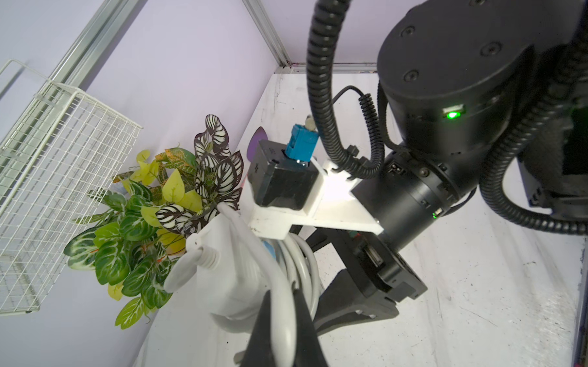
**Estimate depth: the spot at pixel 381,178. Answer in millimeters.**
about 168 millimeters

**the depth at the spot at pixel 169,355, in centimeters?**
about 52.4 centimeters

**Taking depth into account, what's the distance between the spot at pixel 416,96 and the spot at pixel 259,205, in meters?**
about 0.094 meters

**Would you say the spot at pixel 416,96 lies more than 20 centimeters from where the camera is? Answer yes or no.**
no

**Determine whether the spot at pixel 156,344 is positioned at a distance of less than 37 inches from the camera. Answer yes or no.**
yes

